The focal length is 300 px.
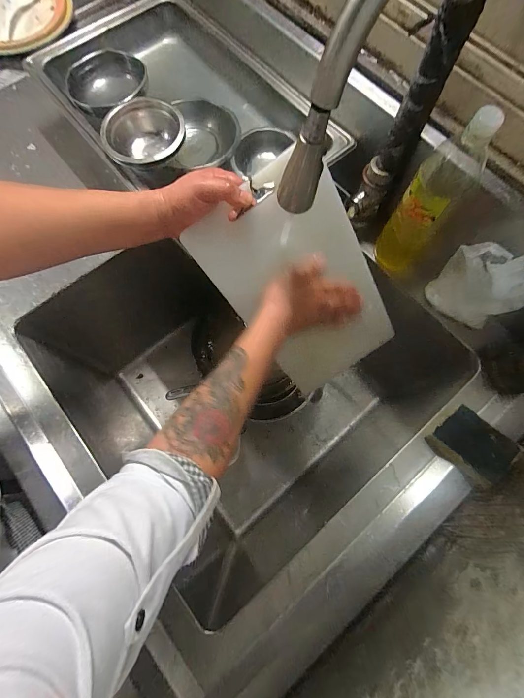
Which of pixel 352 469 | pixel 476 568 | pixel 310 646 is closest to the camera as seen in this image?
pixel 476 568

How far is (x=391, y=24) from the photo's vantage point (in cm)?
41.5

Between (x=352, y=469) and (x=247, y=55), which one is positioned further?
(x=352, y=469)

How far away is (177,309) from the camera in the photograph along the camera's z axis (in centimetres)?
90.0

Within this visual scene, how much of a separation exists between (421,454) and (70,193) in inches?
23.87

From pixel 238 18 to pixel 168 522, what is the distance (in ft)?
2.738

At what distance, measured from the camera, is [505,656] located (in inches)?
10.25

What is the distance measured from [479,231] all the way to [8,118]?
39.60 inches

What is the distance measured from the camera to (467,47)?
0.374 m

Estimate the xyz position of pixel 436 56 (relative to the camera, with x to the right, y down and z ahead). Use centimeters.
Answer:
(19.9, -33.3, 34.2)

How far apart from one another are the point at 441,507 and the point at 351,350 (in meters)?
0.301

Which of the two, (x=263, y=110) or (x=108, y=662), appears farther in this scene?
(x=263, y=110)

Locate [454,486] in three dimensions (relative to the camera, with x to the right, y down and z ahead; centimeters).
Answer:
(28.8, 20.5, 44.8)

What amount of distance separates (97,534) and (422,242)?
23.08 inches

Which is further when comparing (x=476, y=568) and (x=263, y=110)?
(x=263, y=110)

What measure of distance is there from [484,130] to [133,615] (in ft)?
1.881

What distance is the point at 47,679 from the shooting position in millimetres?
159

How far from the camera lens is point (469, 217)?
45.0cm

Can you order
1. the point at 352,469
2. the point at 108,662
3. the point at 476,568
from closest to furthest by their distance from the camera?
the point at 108,662 → the point at 476,568 → the point at 352,469

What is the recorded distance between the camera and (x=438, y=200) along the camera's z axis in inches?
16.03

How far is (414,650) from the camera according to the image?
0.324m

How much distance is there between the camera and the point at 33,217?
1.067 ft

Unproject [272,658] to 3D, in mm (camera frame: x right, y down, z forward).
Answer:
(14, 410, 397)
